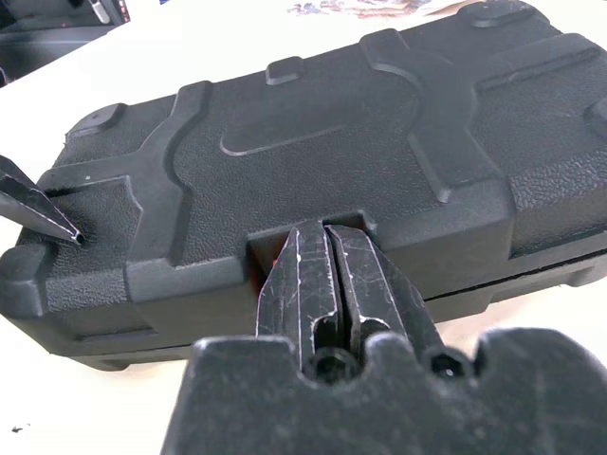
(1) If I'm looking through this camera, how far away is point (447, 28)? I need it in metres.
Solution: 0.168
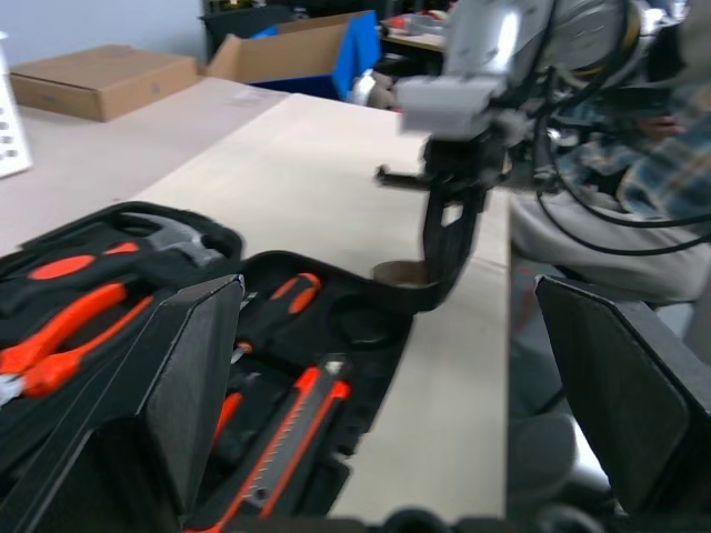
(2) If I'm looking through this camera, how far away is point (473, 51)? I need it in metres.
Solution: 0.272
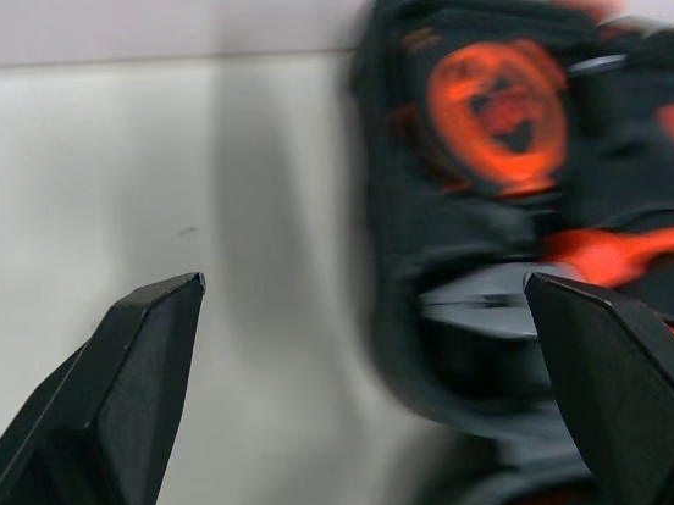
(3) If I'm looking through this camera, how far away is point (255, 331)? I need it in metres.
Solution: 0.127
